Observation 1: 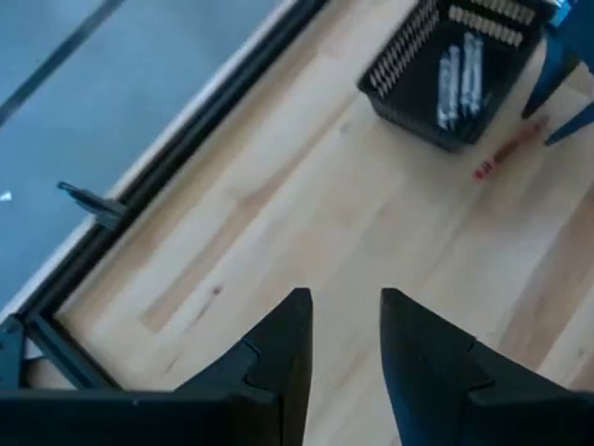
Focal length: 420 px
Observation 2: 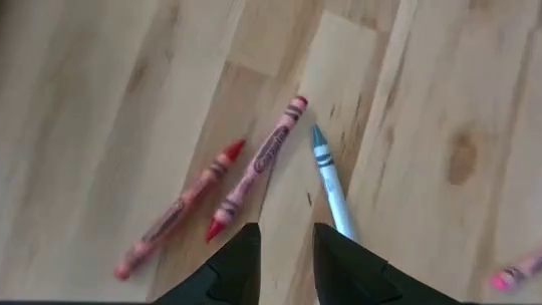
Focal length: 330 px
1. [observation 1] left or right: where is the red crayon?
right
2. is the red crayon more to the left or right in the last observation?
left
